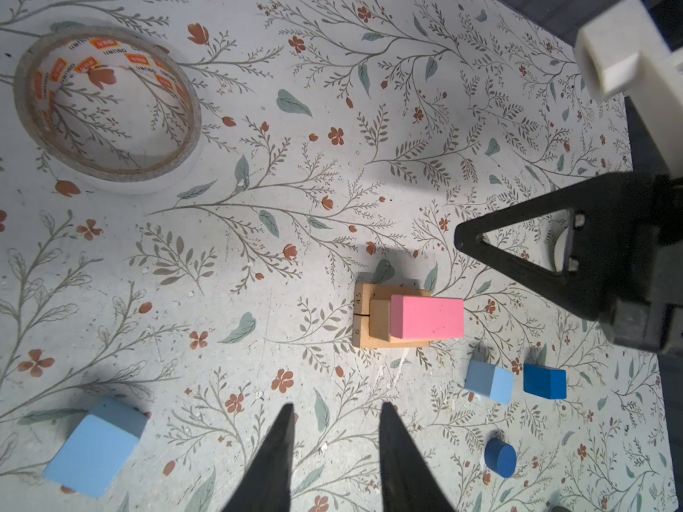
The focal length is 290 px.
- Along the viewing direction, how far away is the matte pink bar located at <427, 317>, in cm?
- about 21.4 cm
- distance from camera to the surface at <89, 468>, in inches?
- about 5.7 in
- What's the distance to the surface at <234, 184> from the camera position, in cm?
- about 21.9 cm
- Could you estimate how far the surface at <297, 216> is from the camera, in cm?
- about 23.9 cm
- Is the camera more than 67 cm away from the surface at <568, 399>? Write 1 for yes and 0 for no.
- 0
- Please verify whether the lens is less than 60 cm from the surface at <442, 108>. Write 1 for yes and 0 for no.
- 1
